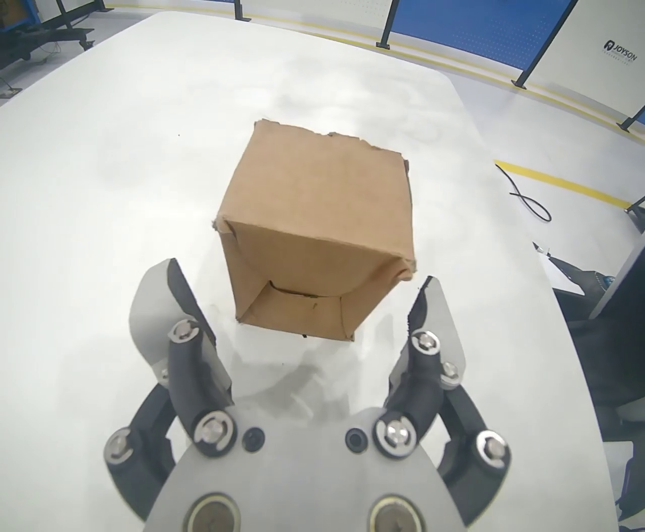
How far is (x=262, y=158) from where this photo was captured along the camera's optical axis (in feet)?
0.343

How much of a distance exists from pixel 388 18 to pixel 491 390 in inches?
122.48

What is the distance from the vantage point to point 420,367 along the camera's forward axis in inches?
2.90

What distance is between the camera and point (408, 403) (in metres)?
0.065

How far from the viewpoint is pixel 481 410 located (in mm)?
142

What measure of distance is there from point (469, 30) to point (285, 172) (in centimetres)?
333.6

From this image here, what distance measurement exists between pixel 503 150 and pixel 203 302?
2.100 meters

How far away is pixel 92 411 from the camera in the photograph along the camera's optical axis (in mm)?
114

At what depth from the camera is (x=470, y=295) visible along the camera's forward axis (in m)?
0.189

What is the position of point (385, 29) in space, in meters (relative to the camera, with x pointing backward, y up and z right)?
(-2.115, 2.265, 0.729)

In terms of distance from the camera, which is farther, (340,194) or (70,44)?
(70,44)

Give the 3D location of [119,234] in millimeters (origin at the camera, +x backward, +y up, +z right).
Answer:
(-170, 26, -137)

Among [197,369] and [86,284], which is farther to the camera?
[86,284]

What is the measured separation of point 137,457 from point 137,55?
48.1cm

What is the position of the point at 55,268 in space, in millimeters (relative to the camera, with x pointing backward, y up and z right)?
(-149, 2, -167)

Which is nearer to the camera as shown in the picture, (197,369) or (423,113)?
(197,369)

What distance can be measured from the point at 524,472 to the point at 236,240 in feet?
0.667

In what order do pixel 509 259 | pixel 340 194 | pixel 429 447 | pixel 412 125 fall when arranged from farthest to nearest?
pixel 412 125, pixel 509 259, pixel 429 447, pixel 340 194

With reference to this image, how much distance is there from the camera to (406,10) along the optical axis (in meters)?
2.049

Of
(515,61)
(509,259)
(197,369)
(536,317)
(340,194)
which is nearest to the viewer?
(197,369)

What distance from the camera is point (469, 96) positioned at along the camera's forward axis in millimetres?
1891

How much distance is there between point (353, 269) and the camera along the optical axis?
0.098m

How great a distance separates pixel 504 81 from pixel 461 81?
0.679m
